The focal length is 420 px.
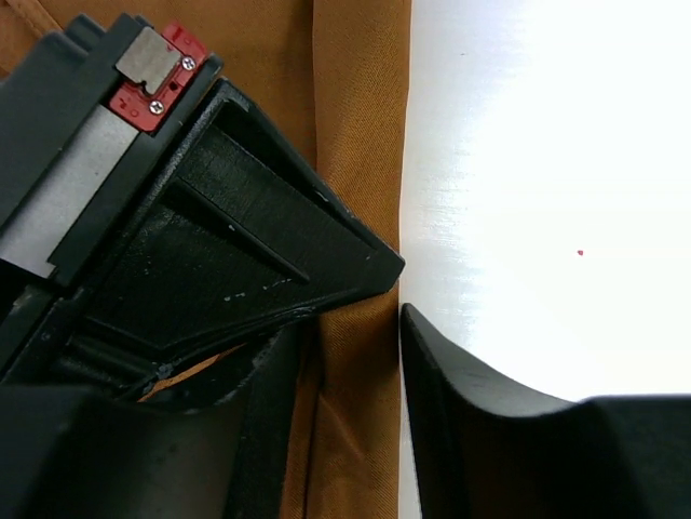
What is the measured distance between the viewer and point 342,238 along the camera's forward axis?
12.0cm

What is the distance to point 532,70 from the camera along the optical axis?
14.3 centimetres

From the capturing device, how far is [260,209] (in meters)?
0.10

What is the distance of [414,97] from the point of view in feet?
0.49

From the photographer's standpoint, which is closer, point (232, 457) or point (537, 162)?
point (232, 457)

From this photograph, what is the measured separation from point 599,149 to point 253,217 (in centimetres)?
11.7

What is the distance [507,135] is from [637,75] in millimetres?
45

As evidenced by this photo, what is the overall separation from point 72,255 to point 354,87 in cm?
9.3

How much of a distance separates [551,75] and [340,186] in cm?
8.2

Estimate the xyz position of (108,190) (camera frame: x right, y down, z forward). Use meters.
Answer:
(-0.041, -0.012, 0.070)

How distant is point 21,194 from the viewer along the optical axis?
0.205 feet

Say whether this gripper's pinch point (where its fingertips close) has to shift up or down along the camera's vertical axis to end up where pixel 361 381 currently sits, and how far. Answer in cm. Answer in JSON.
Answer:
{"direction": "down", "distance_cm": 2.1}

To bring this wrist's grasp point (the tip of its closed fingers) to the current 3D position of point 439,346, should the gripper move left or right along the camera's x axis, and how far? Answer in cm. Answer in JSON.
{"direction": "right", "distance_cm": 2.4}

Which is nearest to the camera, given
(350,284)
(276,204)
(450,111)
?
(276,204)

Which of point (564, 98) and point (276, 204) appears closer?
point (276, 204)

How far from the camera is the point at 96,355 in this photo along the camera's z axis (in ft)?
0.27

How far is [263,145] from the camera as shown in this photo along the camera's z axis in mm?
95

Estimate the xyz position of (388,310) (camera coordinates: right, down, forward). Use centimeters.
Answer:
(1.2, 1.6, 14.1)

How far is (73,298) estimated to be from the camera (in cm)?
7.5

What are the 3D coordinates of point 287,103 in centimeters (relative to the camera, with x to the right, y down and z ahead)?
(-2.3, -5.8, 15.4)

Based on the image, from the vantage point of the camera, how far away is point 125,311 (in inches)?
3.50

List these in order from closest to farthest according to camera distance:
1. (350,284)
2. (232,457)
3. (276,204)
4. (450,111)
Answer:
(232,457)
(276,204)
(350,284)
(450,111)

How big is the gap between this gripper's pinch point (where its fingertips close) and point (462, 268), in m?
0.04

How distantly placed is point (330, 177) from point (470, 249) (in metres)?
0.06

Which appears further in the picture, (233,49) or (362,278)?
(233,49)

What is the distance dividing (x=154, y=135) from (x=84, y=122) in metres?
0.01

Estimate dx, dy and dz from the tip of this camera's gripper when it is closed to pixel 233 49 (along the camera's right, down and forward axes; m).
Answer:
(-0.042, -0.097, 0.005)
